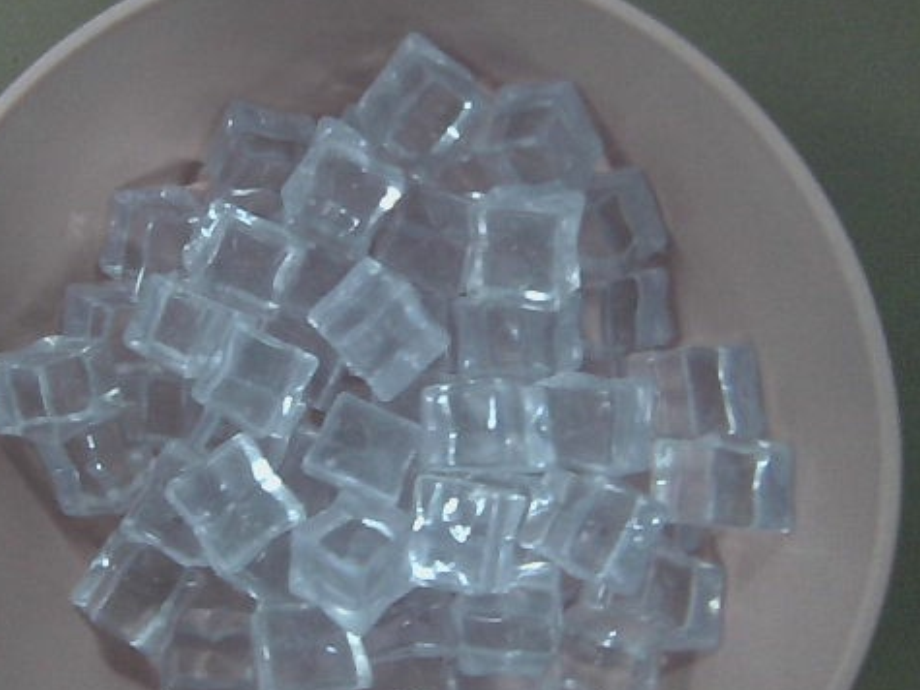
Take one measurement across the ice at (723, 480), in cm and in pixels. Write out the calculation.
Physical span ≈ 1.9 cm
Edges: (720, 527), (726, 440)
Span in pixels = √((726 - 720)² + (527 - 440)²) = 87 px
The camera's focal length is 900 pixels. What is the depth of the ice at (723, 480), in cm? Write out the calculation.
Depth = focal length × physical span / span in pixels = 900 × 1.9 / 87 = 19.7 cm
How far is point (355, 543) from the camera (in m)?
0.204
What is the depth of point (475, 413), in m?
0.207
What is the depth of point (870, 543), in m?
0.169
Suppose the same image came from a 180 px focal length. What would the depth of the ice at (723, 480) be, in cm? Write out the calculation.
Depth = focal length × physical span / span in pixels = 180 × 1.9 / 87 = 3.9 cm
